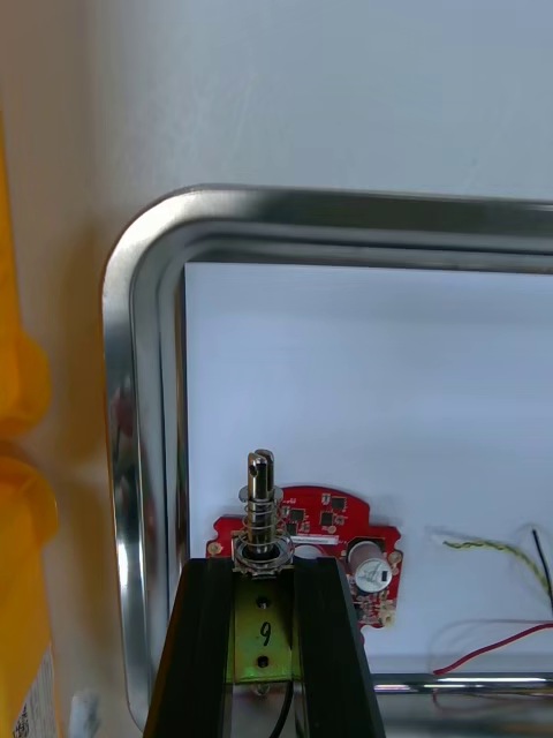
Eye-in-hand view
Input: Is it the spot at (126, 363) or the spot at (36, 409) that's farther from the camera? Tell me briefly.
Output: The spot at (36, 409) sits farther back.
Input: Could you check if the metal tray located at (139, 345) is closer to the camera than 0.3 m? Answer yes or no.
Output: Yes.
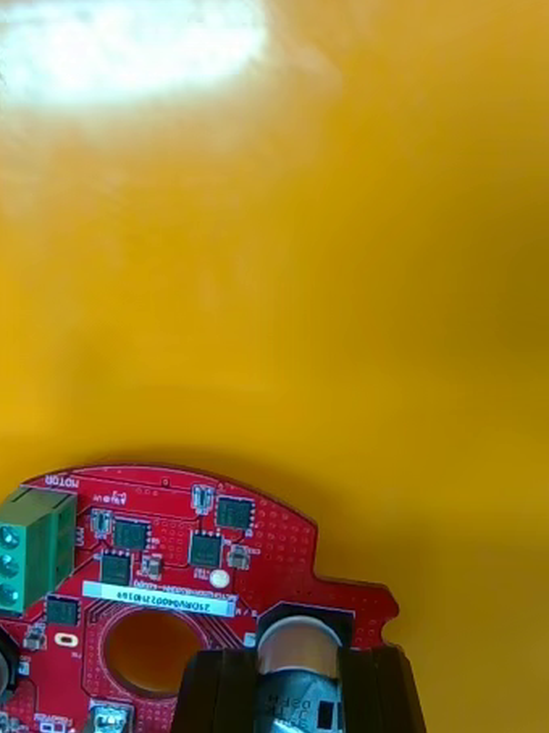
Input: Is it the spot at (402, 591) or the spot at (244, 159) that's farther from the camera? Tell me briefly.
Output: The spot at (402, 591) sits farther back.
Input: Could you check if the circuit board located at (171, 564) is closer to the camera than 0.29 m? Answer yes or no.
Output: Yes.
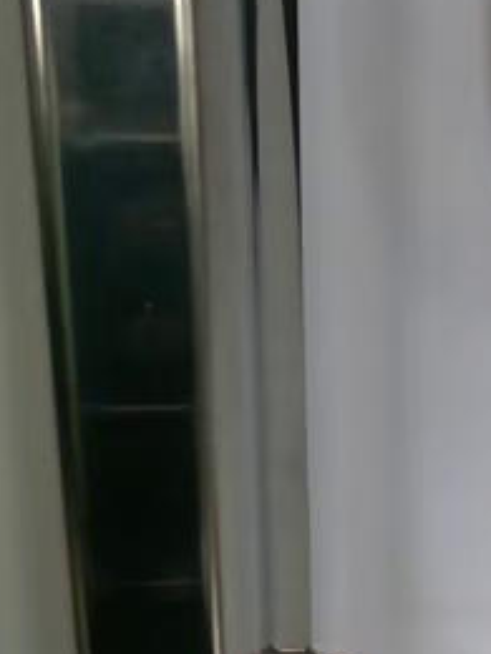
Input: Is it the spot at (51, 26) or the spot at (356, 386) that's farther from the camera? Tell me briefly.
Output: The spot at (356, 386) sits farther back.
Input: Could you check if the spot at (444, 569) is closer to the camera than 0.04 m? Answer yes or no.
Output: No.
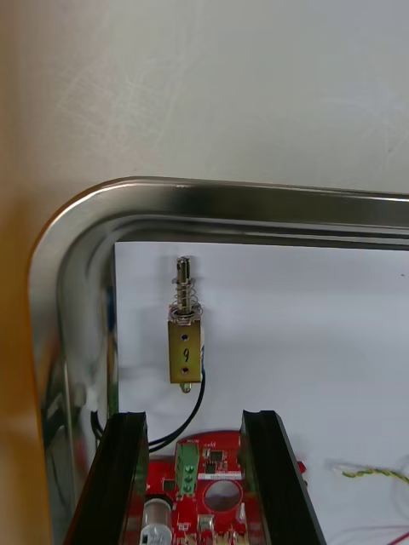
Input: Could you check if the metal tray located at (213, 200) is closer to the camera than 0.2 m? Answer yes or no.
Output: Yes.
